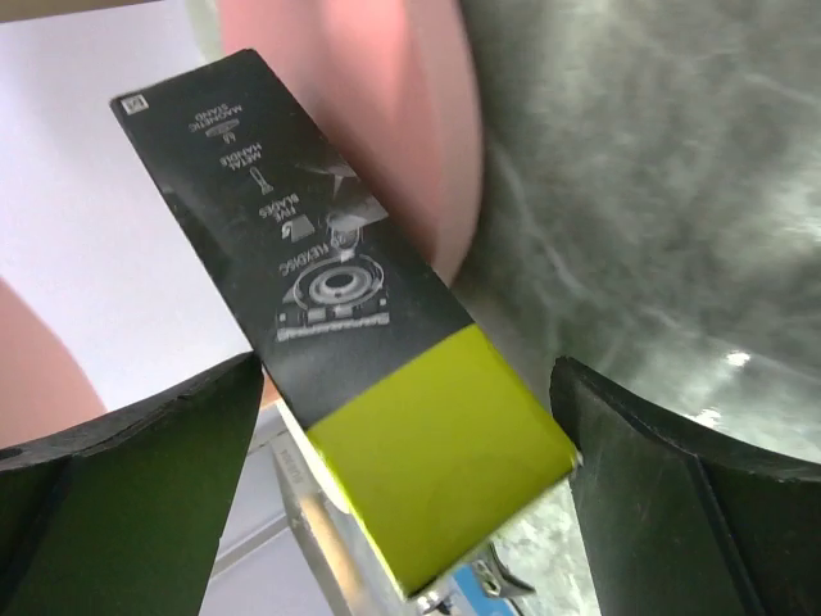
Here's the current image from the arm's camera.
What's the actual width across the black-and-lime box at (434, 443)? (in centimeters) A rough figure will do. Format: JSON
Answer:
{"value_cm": 5}
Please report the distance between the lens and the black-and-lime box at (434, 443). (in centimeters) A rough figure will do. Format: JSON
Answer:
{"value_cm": 11}
